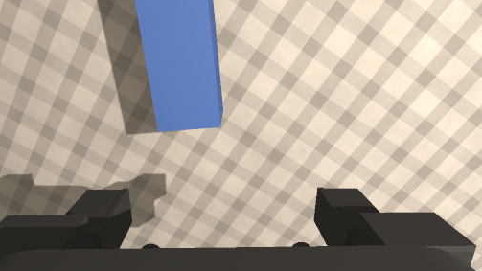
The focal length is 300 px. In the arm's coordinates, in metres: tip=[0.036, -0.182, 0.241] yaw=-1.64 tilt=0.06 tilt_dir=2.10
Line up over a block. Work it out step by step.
Block: at (175, 17)
Going straight down, the gripper lands at: (230, 113)
Error right in the image: about -0.033 m
Error up in the image: about 0.075 m
Image right, in the arm's axes = (cos(yaw), sin(yaw)) = (cos(-1.64), sin(-1.64)) = (-0.069, -0.998)
Image up, in the arm's axes = (-sin(yaw), cos(yaw)) = (0.998, -0.069)
Move = error right * image right + error up * image up = -0.033 * (-0.069, -0.998) + 0.075 * (0.998, -0.069) = (0.077, 0.028) m
Target = tip + move = (0.036, -0.182) + (0.077, 0.028) = (0.113, -0.154) m
Distance to move = sqrt(0.077^2 + 0.028^2) = 0.082 m
Lined up before the move (within 0.02 m)? 0.082 >= 0.02, so no
